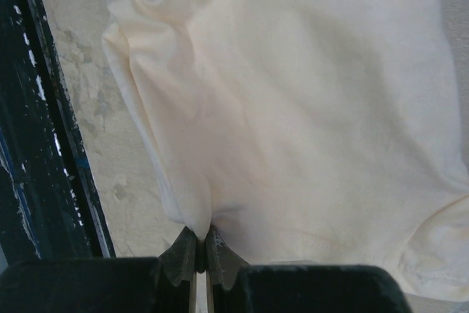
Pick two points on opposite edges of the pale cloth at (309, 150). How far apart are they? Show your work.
True span ≈ 17.4 cm
Opposite edges: (148, 150), (460, 150)
Apparent span = 460 − 148 = 312 px
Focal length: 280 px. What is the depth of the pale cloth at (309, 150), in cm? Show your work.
Distance from the camera = focal length × true span ÷ apparent span = 280 × 17.4 ÷ 312 = 15.6 cm
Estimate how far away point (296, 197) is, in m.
0.177
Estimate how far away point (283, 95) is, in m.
0.161
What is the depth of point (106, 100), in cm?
20.7
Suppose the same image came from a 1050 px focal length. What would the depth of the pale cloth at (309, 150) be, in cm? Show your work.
Distance from the camera = focal length × true span ÷ apparent span = 1050 × 17.4 ÷ 312 = 58.6 cm
